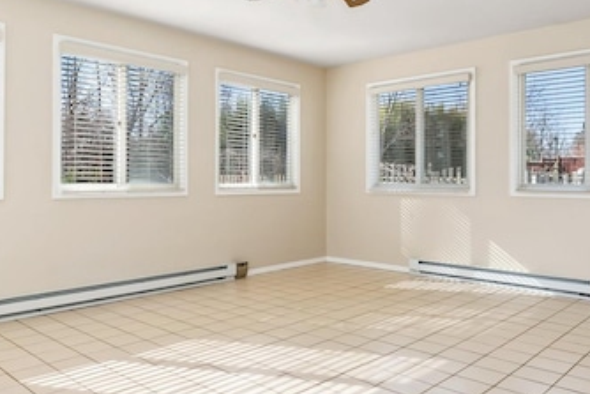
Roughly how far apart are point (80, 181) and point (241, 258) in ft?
7.08

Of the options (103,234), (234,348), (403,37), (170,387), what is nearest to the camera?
(170,387)

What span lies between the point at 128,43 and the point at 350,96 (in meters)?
3.16

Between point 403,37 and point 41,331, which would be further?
point 403,37

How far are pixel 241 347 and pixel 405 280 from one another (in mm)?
2982

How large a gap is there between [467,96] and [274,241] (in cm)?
286

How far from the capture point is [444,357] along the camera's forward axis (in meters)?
3.45

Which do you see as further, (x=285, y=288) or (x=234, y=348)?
(x=285, y=288)

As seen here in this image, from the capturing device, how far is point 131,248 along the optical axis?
5.01 meters

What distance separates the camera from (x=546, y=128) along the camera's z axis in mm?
5513

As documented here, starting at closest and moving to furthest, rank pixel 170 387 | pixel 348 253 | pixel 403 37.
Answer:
pixel 170 387, pixel 403 37, pixel 348 253

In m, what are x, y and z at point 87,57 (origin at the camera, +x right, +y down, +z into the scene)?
(-1.92, -1.29, 4.64)

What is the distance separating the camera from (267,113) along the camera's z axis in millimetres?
6548

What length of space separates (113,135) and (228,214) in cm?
164

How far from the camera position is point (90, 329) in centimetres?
394

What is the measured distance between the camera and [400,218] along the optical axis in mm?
6533

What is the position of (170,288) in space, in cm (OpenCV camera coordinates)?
(-130, 95, 531)

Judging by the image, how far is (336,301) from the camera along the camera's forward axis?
503cm

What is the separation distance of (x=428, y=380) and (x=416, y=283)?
114 inches

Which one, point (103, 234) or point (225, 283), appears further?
point (225, 283)

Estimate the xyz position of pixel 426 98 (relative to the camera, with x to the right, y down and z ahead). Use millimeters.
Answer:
(1591, -1208, 6344)

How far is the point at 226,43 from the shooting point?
5.84 metres

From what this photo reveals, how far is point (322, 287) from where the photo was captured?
567 centimetres
